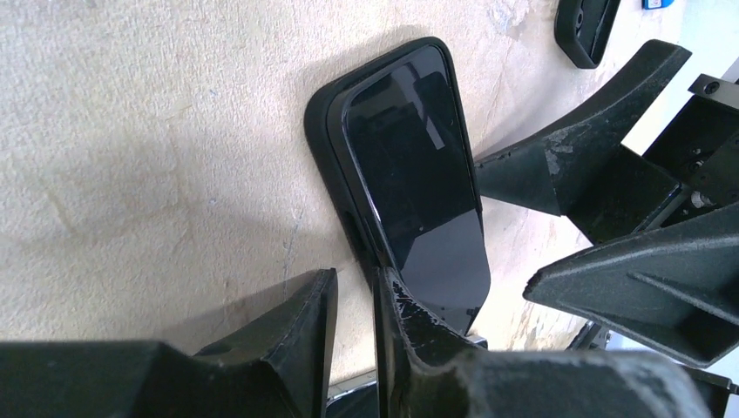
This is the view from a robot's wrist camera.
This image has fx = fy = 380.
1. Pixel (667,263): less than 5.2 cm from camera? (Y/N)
N
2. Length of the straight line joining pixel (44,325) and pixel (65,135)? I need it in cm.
4.7 cm
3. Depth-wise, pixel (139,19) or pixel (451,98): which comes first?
pixel (139,19)
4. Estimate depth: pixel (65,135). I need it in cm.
8.6 cm
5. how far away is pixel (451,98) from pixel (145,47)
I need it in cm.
11.3 cm
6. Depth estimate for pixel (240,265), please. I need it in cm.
12.4 cm
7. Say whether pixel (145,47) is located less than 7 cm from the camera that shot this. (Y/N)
N
